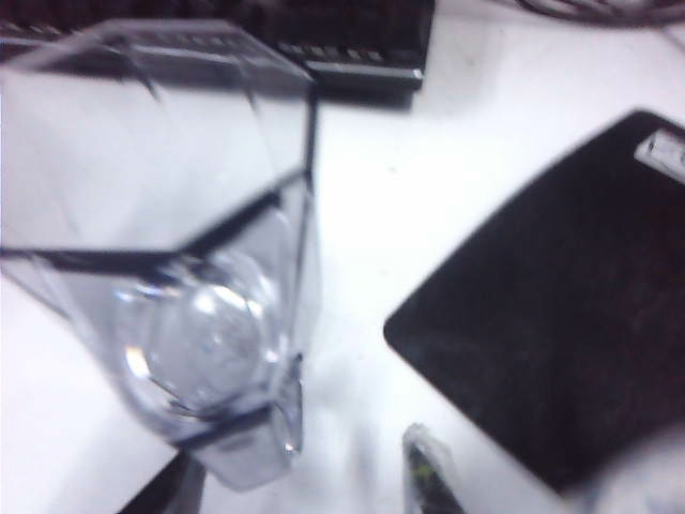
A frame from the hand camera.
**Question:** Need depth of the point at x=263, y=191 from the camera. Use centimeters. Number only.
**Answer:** 22.6

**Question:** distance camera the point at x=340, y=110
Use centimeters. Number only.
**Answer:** 26.2

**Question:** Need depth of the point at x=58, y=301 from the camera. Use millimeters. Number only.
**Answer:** 189

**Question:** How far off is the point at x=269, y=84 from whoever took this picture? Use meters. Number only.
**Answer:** 0.257

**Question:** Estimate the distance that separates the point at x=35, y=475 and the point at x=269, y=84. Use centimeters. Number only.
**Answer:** 19.9

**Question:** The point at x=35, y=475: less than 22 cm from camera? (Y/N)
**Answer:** Y

